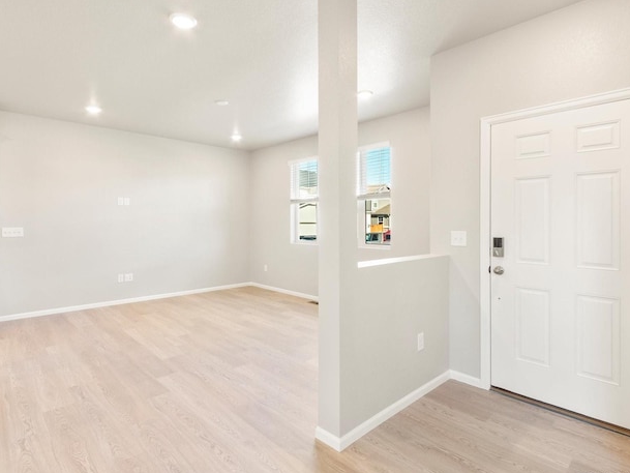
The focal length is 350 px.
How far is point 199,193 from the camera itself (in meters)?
6.33

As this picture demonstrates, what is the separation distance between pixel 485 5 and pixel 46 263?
5.75m

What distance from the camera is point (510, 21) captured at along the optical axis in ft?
8.16

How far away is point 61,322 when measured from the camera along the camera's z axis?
14.7 ft

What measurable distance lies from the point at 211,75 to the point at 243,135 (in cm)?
231

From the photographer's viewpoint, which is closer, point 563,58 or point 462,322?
point 563,58

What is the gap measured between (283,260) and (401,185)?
2679 mm

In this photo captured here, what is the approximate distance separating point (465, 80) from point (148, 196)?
4.92 m

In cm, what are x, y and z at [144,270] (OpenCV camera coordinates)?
(-279, 56, 571)

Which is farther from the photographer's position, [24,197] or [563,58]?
[24,197]

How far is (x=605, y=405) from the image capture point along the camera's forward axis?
2.21m

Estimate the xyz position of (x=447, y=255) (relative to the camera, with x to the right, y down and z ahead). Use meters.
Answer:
(1.09, 0.15, 2.91)

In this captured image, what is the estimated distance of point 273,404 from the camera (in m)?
2.49

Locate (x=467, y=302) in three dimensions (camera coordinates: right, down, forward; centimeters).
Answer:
(121, 53, 281)

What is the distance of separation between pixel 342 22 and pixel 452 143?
1.44 m

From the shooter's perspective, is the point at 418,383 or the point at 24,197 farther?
the point at 24,197

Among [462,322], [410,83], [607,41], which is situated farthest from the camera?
[410,83]

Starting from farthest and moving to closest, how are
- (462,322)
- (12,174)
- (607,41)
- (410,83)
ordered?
(12,174), (410,83), (462,322), (607,41)

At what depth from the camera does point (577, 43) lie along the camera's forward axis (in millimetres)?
2284

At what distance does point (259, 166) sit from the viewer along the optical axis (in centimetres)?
687

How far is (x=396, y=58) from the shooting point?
3040 mm

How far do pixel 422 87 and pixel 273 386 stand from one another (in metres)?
3.25

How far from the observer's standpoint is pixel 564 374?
236 centimetres
